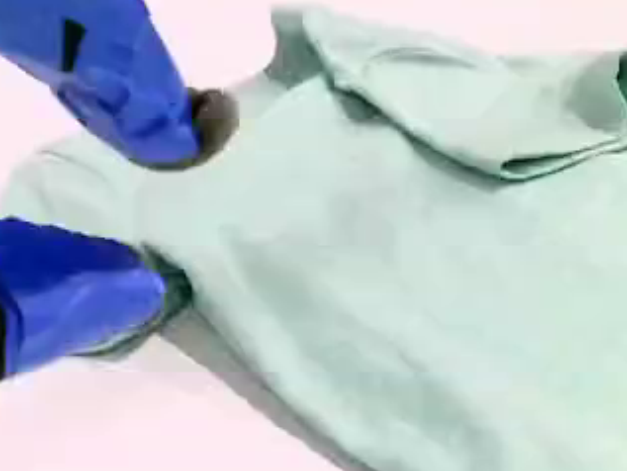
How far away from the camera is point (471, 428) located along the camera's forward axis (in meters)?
0.148

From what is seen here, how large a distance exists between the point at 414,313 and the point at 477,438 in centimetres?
3.9

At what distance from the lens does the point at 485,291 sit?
18.7 cm

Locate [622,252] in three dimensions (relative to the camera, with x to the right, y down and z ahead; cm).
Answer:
(7.2, 0.5, 19.8)

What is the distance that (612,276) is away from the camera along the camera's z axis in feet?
0.623

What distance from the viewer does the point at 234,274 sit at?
19.3 centimetres

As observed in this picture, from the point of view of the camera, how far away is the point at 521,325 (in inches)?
6.99

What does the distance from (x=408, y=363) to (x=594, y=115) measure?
0.122m

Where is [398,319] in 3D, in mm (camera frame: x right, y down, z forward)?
(18, 19, 177)

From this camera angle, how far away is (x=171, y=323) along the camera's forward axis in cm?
18.9

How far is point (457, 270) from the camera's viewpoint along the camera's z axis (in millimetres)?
195

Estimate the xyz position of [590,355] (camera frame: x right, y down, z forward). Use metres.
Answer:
(0.056, 0.025, 0.168)

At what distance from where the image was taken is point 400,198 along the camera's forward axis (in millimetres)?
221

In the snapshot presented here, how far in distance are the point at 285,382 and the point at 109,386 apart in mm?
40

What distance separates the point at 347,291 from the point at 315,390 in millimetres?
30

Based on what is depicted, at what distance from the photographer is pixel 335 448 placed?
153mm

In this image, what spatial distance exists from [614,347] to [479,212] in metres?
0.056
